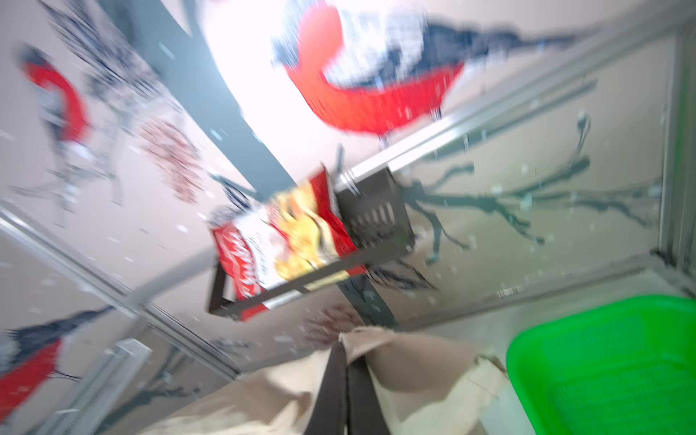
Question: Am I right that the spot at (571, 401) is closer to the camera than the spot at (501, 291), or not? True or false?
Answer: True.

Question: Given the spot at (233, 74) and the spot at (373, 364), return the one closer to the camera.
Answer: The spot at (373, 364).

